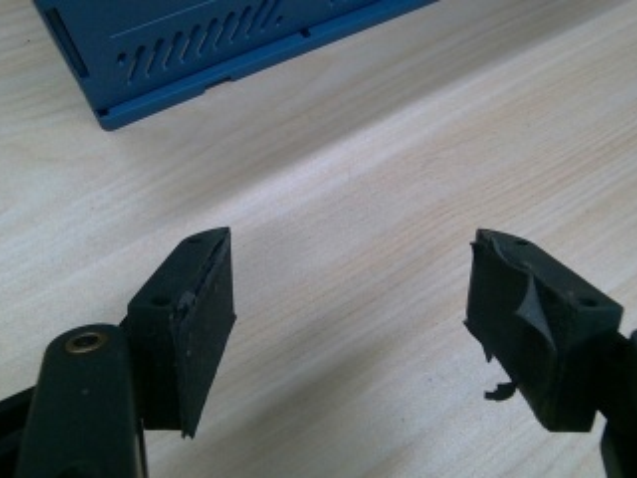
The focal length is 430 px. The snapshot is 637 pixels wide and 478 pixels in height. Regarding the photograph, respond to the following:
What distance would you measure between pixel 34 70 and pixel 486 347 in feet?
0.575

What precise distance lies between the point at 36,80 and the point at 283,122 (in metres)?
0.090

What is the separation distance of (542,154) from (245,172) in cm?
11.5

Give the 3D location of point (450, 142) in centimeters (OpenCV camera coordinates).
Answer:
(5.1, -3.7, 16.6)

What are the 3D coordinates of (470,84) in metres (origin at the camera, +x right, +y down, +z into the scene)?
(0.063, -0.064, 0.179)

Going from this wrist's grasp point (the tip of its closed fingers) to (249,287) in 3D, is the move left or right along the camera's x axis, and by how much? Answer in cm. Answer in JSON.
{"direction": "left", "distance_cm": 3.0}

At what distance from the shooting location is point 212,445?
0.119 m

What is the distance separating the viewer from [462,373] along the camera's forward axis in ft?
0.441

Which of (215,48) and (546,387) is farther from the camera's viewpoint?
(215,48)

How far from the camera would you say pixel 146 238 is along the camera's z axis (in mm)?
138

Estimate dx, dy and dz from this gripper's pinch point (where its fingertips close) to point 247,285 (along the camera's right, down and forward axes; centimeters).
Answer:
(-3.1, 0.7, 2.3)

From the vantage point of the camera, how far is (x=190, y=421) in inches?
2.84

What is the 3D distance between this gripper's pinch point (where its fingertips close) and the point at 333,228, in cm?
3.6

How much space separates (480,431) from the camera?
129 mm

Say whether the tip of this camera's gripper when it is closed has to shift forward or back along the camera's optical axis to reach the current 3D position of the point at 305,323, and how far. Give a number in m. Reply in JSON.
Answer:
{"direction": "forward", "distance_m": 0.021}

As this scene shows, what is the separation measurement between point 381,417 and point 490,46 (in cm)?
16.0

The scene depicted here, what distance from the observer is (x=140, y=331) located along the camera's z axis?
68 mm

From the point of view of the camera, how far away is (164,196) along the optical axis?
14.4 cm

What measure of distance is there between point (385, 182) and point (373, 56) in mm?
59

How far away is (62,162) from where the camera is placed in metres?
0.144

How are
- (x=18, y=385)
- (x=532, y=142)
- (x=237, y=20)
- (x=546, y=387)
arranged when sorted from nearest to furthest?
(x=546, y=387), (x=18, y=385), (x=237, y=20), (x=532, y=142)

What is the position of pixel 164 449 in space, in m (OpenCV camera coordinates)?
(-0.042, 0.057, 0.117)

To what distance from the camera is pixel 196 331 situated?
0.246 ft

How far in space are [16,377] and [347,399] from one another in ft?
0.307

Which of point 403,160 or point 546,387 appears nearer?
point 546,387

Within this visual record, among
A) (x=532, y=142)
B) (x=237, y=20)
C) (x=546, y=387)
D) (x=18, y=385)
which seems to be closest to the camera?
(x=546, y=387)

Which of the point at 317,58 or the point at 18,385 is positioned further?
the point at 317,58
